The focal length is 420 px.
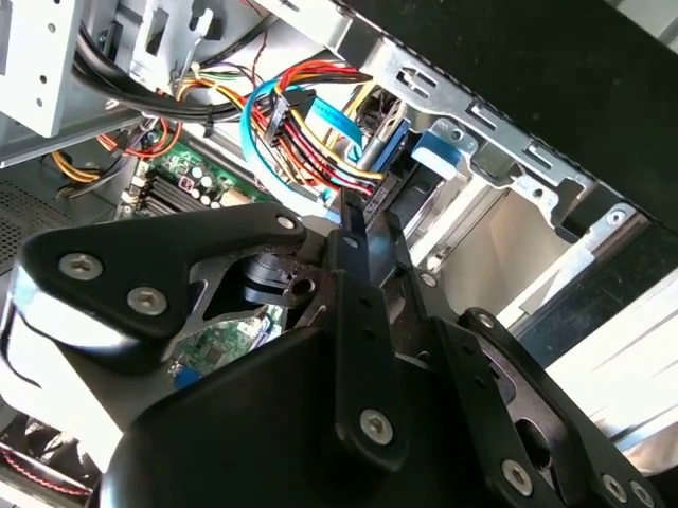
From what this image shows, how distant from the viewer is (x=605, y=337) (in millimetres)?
351

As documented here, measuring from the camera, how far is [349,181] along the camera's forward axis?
0.536 ft

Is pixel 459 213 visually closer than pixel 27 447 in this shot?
Yes

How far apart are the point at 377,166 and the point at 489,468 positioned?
115 millimetres

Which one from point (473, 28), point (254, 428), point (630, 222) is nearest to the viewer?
point (254, 428)

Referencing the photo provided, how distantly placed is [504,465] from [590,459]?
0.029 m

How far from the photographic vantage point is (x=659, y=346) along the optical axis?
0.343 metres

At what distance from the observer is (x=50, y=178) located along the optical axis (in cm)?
35.7

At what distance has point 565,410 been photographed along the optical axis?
3.77 inches

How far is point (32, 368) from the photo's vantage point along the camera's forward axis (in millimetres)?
74

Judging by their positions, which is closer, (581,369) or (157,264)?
(157,264)

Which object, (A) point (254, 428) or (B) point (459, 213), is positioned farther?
(B) point (459, 213)

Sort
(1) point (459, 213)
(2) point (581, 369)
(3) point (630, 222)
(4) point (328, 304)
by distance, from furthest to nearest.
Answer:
(2) point (581, 369) > (1) point (459, 213) > (3) point (630, 222) > (4) point (328, 304)

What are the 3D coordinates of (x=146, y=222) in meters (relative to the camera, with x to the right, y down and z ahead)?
(-0.040, -0.006, 0.088)

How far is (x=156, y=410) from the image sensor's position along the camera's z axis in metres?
0.061

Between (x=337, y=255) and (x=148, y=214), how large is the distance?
0.296 m

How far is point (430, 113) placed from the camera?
143 millimetres

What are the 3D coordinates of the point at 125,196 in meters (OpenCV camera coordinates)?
(-0.169, -0.044, 0.332)

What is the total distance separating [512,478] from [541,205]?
111mm

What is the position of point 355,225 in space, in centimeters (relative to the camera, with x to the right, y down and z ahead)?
(0.6, -0.8, 12.9)

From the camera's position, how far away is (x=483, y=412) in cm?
7.7

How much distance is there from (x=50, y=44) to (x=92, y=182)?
20.2 cm

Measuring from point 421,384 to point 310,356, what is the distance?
0.024 m
